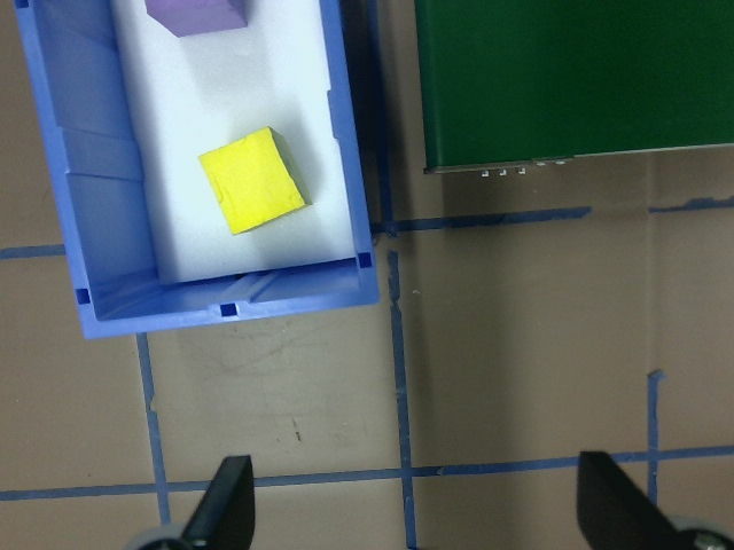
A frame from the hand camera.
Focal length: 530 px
(1) Jaw opening for the yellow block (cm)?
Solution: Around 5.8cm across.
